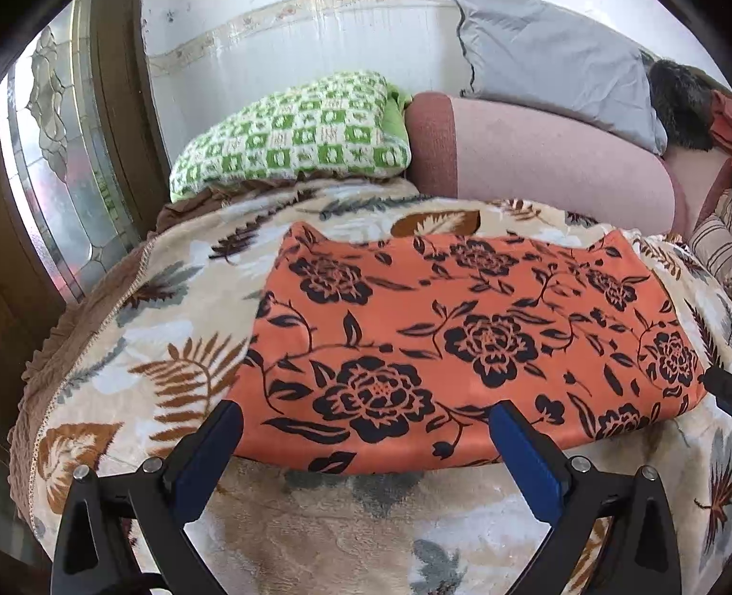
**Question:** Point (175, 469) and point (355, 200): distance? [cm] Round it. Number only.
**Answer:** 46

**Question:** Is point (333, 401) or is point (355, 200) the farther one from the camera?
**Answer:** point (355, 200)

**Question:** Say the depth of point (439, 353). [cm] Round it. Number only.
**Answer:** 20

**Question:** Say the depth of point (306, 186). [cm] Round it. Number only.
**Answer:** 46

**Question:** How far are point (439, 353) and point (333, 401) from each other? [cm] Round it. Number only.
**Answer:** 8

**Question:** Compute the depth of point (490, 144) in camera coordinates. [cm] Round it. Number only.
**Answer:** 48

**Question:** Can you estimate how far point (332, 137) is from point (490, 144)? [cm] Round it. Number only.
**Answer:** 30

